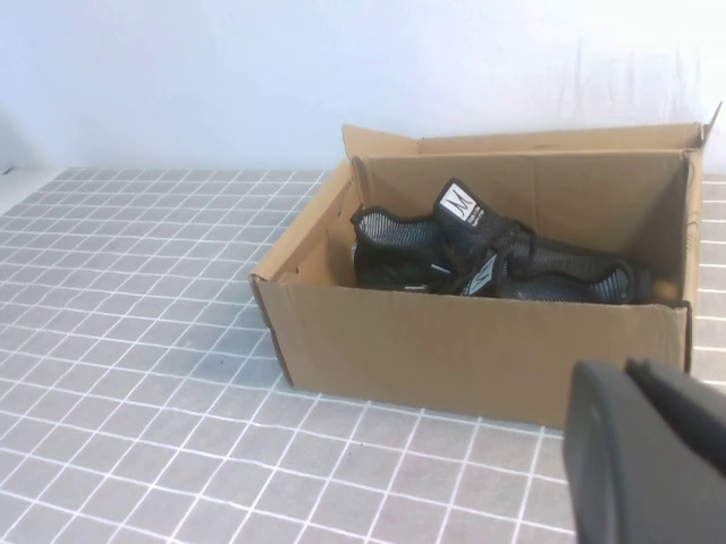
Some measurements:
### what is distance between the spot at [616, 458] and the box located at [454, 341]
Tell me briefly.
About 16.5 inches, straight-line.

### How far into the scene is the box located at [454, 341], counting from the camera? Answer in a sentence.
It's roughly 19.7 inches from the lens.

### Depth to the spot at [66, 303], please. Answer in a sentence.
The camera is 32.7 inches from the spot at [66, 303].

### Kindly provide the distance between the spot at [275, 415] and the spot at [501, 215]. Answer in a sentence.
I get 11.5 inches.

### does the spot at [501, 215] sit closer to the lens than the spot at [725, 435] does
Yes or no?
no

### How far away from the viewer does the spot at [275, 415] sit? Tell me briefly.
Approximately 23.3 inches.

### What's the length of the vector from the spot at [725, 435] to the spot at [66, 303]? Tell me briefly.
roughly 33.1 inches

